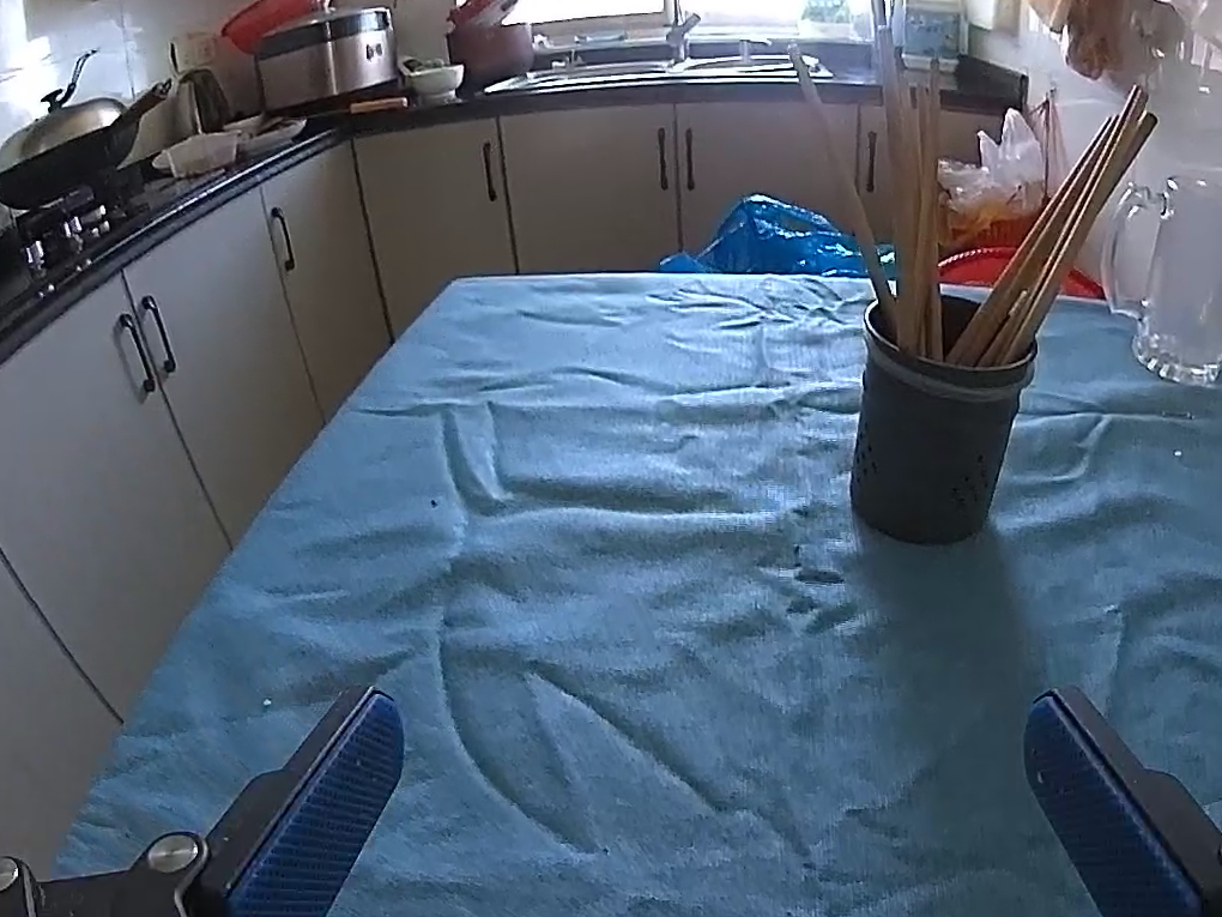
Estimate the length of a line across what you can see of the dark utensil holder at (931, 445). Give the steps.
Physical span ≈ 7.2 cm
Opposite edges: (859, 416), (1004, 452)
Span in the image = sqrt((1004 - 859)^2 + (452 - 416)^2) = 149 px
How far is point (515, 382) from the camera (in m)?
0.488
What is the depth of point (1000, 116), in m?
1.290
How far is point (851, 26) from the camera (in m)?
1.675
